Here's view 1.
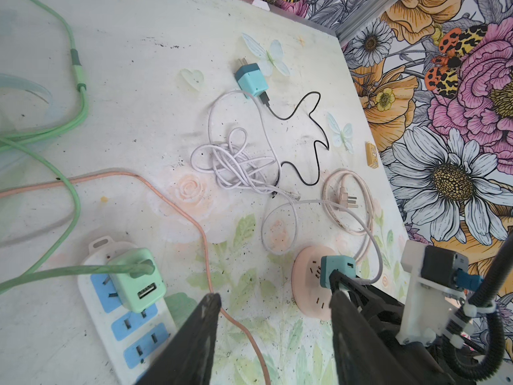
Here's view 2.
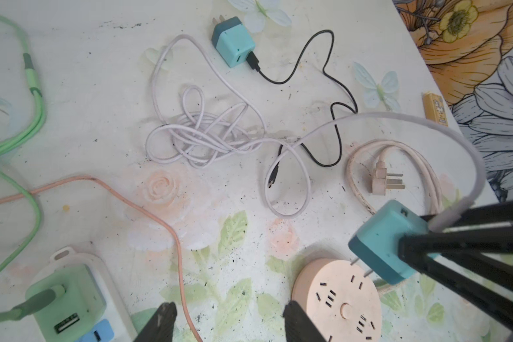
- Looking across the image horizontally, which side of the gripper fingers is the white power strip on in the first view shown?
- Left.
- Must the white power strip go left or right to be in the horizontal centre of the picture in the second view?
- Right.
